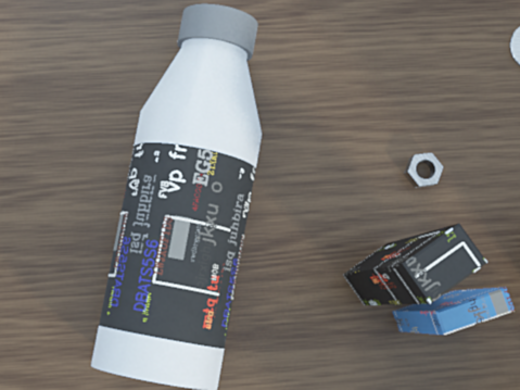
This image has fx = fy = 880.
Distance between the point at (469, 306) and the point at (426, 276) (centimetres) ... 4.0
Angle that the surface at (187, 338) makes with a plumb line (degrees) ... 69
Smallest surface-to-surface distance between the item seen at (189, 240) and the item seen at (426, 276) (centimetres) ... 4.5
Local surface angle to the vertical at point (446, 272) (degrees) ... 90
